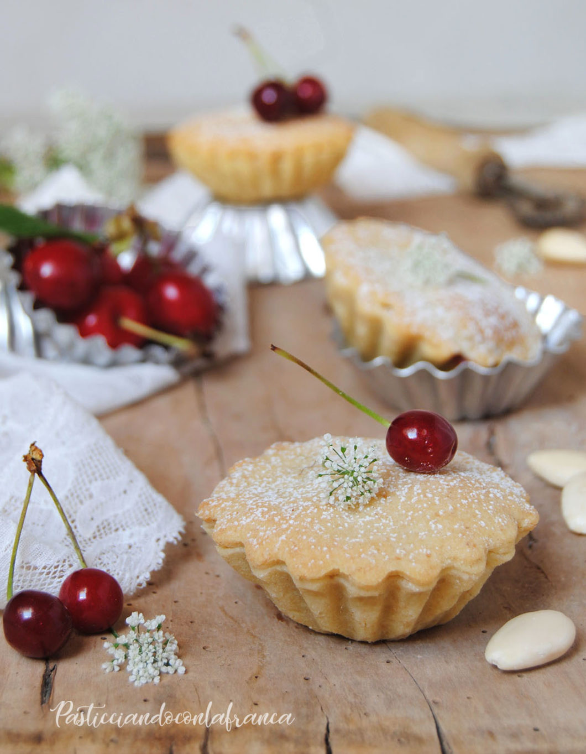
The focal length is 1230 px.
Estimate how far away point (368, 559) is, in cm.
29.8
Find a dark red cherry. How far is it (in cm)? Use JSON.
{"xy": [61, 274], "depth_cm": 41.7}
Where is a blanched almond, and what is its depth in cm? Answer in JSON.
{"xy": [531, 640], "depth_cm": 30.5}
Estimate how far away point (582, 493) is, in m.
0.354
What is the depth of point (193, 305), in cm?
43.4
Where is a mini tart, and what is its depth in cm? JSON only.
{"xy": [367, 543], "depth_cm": 30.1}
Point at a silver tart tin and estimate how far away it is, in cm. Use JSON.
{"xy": [472, 377], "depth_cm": 39.0}
